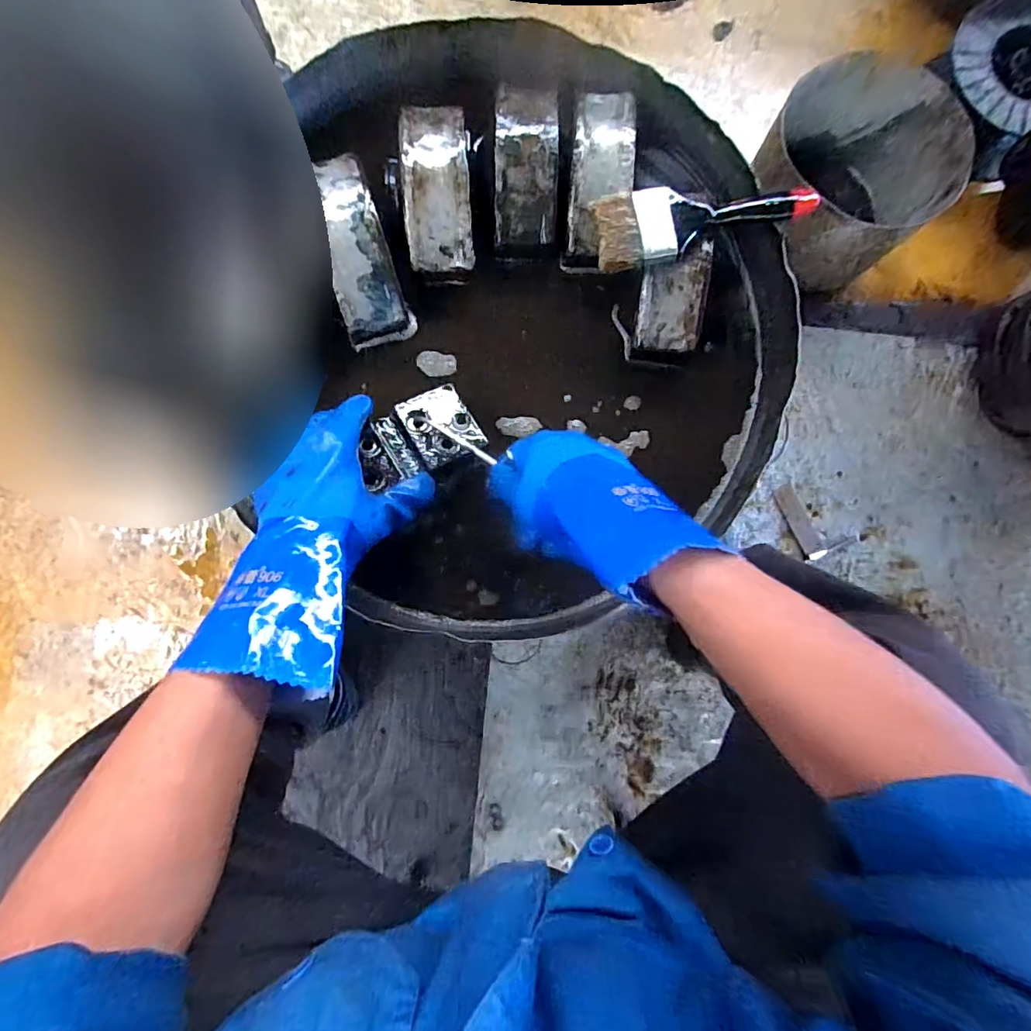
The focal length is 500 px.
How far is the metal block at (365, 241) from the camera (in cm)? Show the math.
Opposite edges: (323, 161), (388, 343)
True size parallel to the image plane ≈ 18.8 cm
Size in the image = √((388 − 323)² + (343 − 161)²) = 193 px
Depth = focal length × true size ÷ size in the image = 500 × 18.8 ÷ 193 = 48.7 cm
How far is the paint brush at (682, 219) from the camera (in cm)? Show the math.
Opposite edges: (597, 238), (819, 195)
True size parallel to the image plane ≈ 20.9 cm
Size in the image = √((819 − 597)² + (238 − 195)²) = 226 px
Depth = focal length × true size ÷ size in the image = 500 × 20.9 ÷ 226 = 46.2 cm
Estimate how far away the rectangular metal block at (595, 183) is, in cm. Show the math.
Opposite edges: (608, 93), (596, 258)
True size parallel to the image plane ≈ 16.1 cm
Size in the image = √((608 − 596)² + (258 − 93)²) = 165 px
Depth = focal length × true size ÷ size in the image = 500 × 16.1 ÷ 165 = 48.8 cm
